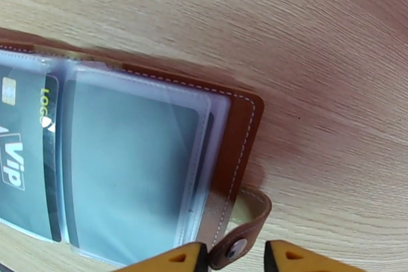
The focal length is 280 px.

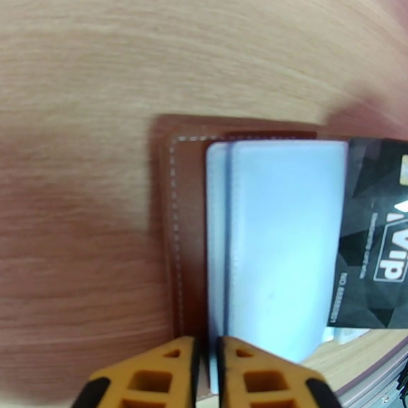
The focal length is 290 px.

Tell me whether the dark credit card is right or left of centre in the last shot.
right
